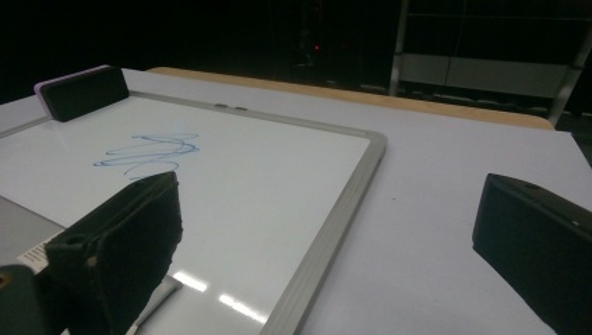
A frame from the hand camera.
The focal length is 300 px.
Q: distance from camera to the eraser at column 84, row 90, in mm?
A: 419mm or so.
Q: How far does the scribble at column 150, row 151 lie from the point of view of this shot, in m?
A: That's 0.334m.
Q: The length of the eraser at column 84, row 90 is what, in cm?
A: I'd say 10.7cm.
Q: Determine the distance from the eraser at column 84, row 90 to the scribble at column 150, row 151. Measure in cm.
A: It's about 18.2cm.
